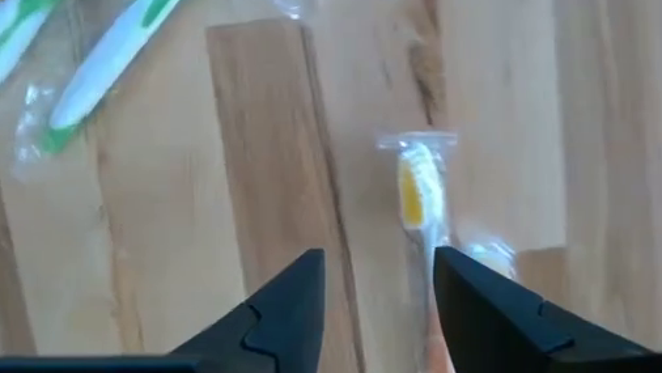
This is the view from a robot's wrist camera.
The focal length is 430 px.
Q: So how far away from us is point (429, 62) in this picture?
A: The range from the camera to point (429, 62) is 15.7 centimeters.
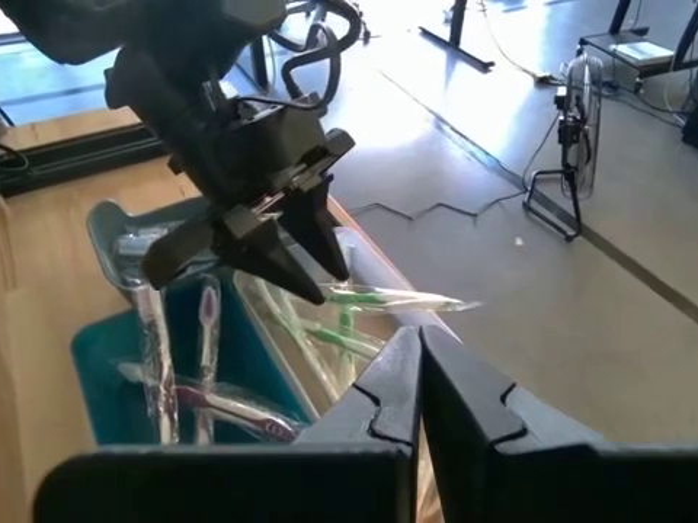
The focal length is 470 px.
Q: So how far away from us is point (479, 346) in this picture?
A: The range from the camera to point (479, 346) is 146.8 centimeters.
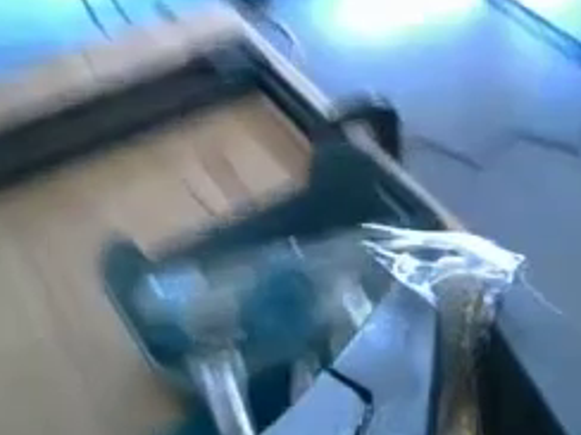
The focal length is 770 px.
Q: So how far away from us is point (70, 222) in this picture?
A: The range from the camera to point (70, 222) is 64.9 centimeters.
